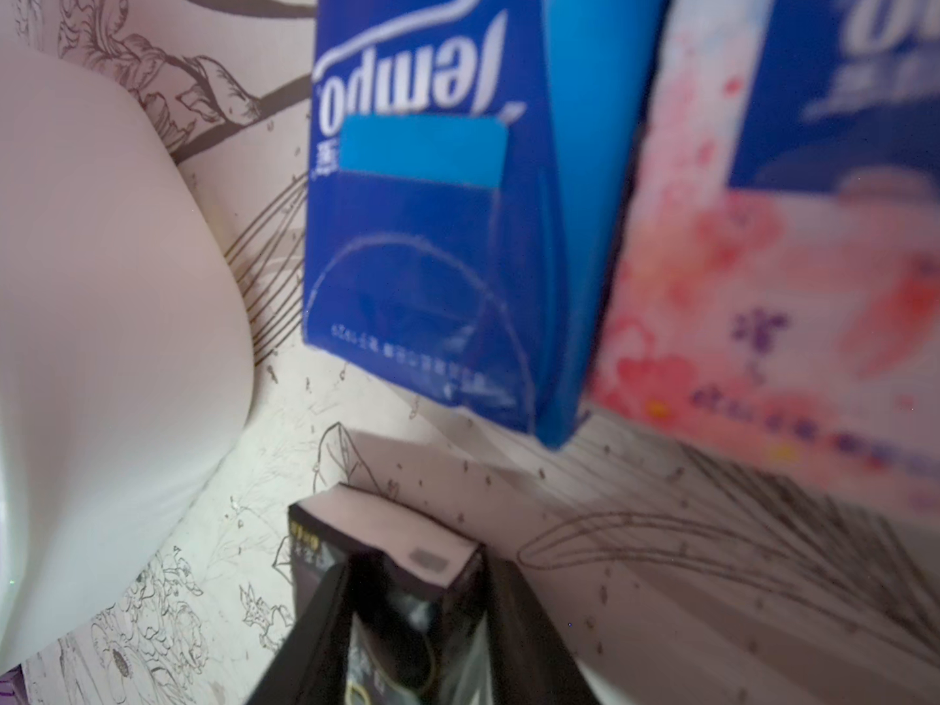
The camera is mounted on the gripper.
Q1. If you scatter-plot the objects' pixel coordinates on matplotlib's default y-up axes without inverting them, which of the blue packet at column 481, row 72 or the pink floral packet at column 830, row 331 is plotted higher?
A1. the pink floral packet

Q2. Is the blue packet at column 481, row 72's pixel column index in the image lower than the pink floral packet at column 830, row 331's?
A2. yes

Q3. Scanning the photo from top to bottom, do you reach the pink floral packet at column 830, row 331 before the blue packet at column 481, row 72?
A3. no

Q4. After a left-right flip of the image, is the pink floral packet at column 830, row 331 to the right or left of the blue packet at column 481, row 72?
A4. left

